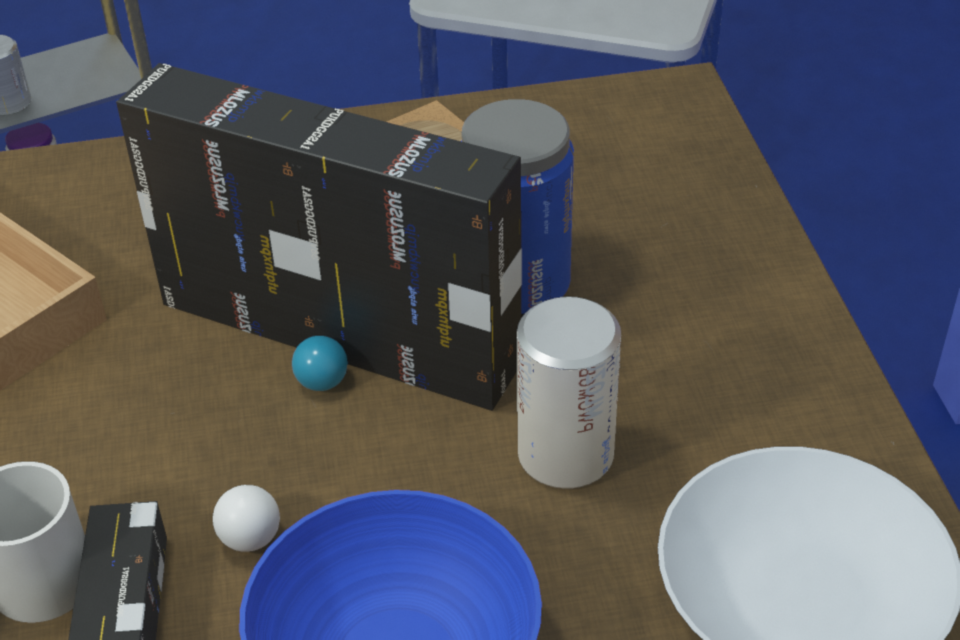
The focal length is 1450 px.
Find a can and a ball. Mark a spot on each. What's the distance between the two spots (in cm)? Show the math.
Can: pixel (567, 391), depth ≈ 91.3 cm
Ball: pixel (319, 363), depth ≈ 102.8 cm
Offset across the image ≈ 16.9 cm
Depth offset = 102.8 − 91.3 = 11.5 cm
Total distance = √(offset across the image² + depth offset²) = √(16.9² + 11.5²) = 20.4 cm
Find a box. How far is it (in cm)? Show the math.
Position in the image: (331, 229)
Edges: (136, 187), (521, 287)
Span in the image = √((521 − 136)² + (287 − 187)²) = 398 px
Real span ≈ 28.9 cm
Distance from the camera = focal length × real span / span in the image = 1450 × 28.9 / 398 = 105.3 cm
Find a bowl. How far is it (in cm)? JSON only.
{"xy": [807, 552], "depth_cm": 93.4}
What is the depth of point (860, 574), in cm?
92.1
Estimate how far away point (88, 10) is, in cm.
305.1
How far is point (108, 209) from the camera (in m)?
1.22
